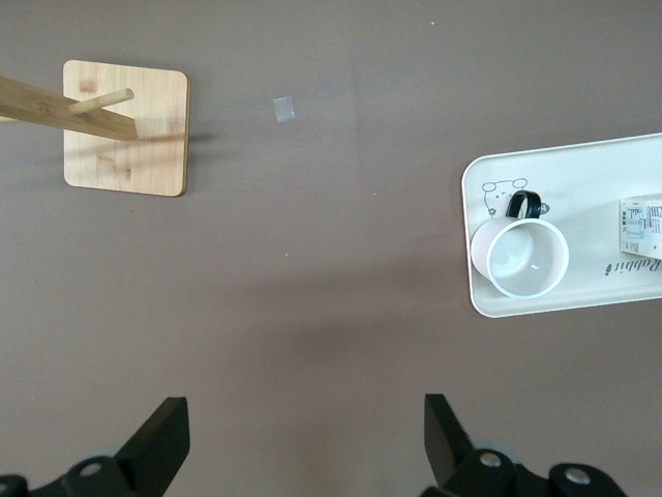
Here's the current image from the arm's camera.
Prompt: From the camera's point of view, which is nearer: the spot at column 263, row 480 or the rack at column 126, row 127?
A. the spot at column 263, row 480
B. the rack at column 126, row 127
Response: B. the rack at column 126, row 127

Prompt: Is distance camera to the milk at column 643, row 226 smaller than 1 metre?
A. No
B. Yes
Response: B. Yes

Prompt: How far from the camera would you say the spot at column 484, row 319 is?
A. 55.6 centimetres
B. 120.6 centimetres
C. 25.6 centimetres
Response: A. 55.6 centimetres

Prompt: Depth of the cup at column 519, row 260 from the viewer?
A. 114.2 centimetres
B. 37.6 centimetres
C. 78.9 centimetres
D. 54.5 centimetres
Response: D. 54.5 centimetres

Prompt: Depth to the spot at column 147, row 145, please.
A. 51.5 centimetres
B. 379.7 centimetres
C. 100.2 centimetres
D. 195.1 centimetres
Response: A. 51.5 centimetres

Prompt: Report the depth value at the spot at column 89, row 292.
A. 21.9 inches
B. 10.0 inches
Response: A. 21.9 inches

